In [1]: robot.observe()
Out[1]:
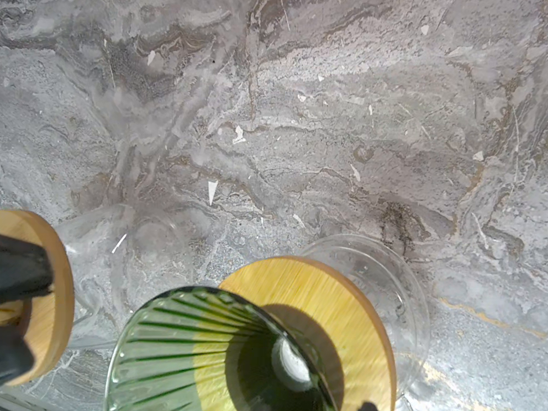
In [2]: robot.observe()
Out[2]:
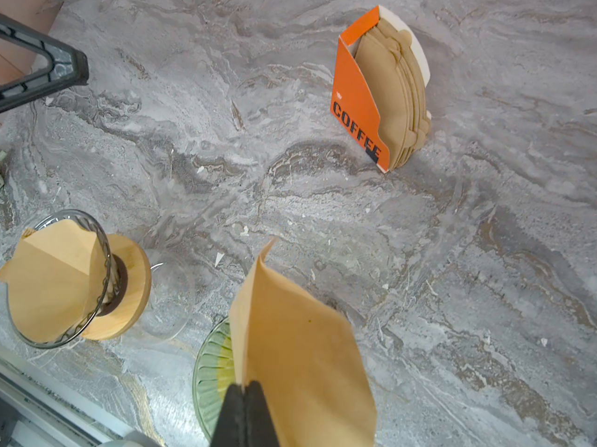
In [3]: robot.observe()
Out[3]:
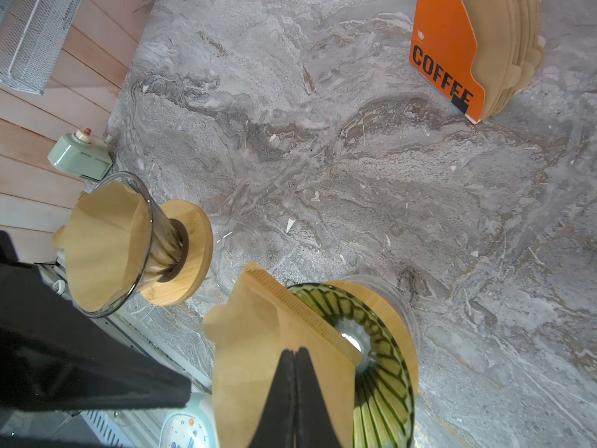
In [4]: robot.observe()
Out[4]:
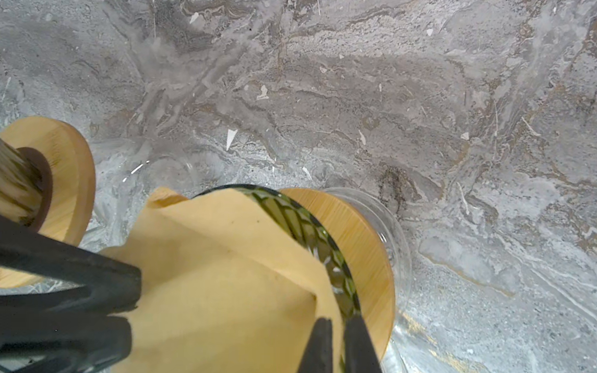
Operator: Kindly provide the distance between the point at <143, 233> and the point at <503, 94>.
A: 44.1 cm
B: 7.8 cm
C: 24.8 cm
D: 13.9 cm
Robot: C
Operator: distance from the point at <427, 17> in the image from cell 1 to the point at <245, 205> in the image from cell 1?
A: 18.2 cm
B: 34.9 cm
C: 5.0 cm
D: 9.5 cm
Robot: A
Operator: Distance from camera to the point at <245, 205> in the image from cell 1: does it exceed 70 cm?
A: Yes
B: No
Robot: B
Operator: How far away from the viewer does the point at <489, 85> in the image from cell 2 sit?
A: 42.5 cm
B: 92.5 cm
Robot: A
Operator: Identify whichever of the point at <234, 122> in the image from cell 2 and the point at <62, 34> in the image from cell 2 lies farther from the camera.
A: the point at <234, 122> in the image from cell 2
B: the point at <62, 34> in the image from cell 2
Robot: B
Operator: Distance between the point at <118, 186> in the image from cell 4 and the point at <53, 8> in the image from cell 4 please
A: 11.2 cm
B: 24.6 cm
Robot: B
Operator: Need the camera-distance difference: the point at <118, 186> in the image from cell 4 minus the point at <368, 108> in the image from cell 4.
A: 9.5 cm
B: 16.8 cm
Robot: A
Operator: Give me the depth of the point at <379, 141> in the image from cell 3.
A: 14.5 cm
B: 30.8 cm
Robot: B
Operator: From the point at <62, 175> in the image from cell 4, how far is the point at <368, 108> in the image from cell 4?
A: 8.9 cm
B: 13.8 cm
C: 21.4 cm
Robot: C
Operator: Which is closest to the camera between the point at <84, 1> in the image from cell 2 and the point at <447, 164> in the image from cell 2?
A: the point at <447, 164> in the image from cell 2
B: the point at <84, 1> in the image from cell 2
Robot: A
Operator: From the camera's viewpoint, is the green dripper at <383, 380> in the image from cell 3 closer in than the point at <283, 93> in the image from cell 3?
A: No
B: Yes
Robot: B
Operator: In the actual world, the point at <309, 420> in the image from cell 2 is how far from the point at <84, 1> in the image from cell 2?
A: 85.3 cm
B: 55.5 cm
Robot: A
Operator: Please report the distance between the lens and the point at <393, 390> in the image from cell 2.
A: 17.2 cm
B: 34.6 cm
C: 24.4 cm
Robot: B
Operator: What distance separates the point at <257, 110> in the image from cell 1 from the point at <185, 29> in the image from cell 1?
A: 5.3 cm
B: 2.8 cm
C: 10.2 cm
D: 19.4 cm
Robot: C
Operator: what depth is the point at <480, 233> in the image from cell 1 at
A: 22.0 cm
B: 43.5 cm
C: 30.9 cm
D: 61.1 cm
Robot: A
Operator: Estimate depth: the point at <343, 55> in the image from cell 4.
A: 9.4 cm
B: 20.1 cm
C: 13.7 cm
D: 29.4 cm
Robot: D
